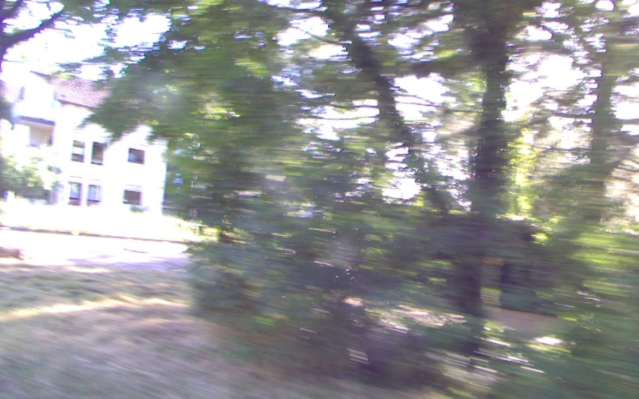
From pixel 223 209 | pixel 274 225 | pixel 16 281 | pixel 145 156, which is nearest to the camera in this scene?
pixel 274 225

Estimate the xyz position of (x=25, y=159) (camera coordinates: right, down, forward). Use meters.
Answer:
(-15.63, -1.93, 32.41)

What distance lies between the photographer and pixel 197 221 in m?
5.24

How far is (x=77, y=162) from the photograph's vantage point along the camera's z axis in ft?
126

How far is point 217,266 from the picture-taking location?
509 cm

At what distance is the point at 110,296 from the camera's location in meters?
8.05

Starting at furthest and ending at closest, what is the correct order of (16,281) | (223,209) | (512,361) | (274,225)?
(16,281) > (223,209) > (512,361) > (274,225)

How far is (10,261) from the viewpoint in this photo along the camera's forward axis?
34.1 feet

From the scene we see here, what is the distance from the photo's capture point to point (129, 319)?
6.55 m

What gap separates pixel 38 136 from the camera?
132 ft

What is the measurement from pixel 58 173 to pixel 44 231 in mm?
13094

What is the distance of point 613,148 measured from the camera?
299cm

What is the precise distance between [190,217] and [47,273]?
18.4 feet

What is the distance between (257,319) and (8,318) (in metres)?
3.19

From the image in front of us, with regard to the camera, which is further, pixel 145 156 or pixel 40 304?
pixel 145 156

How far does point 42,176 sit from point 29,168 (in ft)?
2.99

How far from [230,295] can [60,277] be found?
5878 millimetres

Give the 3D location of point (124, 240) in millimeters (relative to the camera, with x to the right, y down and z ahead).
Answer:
(-7754, 1689, 23264)

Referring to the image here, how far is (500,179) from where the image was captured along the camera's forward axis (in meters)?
5.73

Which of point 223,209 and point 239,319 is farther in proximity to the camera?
point 223,209

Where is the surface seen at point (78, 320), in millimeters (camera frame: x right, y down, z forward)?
(-2637, 1316, 6385)

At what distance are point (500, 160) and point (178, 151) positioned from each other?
3812 mm

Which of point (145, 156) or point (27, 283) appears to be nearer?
point (27, 283)
